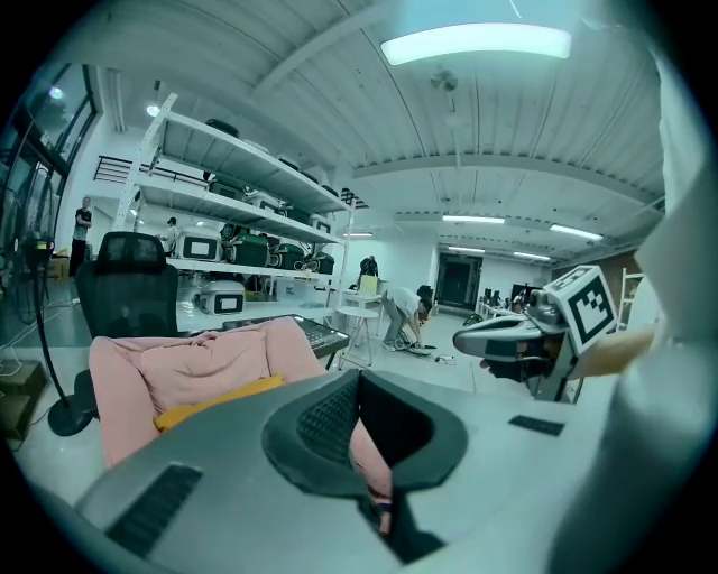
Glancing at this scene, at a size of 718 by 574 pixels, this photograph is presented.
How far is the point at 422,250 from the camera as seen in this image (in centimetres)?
475.9

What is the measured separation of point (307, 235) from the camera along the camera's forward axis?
178.2 centimetres

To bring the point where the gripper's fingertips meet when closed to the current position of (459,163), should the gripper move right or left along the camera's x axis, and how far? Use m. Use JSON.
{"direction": "right", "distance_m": 1.283}

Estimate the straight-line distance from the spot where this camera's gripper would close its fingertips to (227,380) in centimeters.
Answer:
49.8

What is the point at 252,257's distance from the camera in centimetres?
123.1

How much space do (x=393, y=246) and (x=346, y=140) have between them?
11.551 ft

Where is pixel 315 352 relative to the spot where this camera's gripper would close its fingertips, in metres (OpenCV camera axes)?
(-0.241, 0.313, 0.767)

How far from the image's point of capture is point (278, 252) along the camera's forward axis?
1492 mm

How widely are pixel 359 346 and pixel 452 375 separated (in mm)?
1403

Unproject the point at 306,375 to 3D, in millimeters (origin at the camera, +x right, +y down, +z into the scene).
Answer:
(-174, 302, 521)

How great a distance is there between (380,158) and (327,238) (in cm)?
174.9

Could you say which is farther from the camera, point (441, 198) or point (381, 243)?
point (381, 243)

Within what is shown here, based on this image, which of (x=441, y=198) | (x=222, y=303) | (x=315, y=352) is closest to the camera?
(x=315, y=352)

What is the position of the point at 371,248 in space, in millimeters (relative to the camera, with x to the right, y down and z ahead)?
(443, -1228, 5434)

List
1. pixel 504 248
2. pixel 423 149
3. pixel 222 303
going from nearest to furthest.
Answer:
pixel 222 303, pixel 423 149, pixel 504 248

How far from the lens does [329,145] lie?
6.779ft

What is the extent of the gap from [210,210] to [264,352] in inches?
52.27

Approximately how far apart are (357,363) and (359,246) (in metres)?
4.264

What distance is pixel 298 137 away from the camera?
164.9cm

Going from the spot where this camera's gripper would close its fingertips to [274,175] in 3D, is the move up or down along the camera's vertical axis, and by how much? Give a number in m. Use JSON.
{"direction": "up", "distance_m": 1.044}

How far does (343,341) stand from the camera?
1.087m

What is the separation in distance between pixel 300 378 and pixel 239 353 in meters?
0.209

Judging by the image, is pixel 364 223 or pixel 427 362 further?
pixel 364 223

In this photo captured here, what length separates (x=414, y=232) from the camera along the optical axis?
483.7cm

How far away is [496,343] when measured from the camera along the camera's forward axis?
0.152 metres

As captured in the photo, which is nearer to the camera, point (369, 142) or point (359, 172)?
point (369, 142)

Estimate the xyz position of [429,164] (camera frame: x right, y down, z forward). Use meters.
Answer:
(1.010, -1.740, 2.009)
